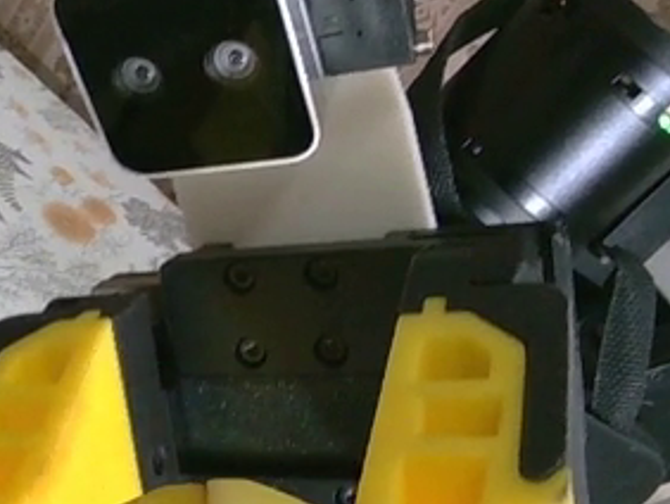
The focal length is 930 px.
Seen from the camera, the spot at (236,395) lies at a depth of 184 millimetres.
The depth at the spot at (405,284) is 158 millimetres.
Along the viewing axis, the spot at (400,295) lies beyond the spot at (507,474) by 51 millimetres.
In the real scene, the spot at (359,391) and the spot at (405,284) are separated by 30 millimetres, point to point.
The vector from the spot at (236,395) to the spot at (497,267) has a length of 58 millimetres.
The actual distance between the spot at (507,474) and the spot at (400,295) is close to 56 millimetres.
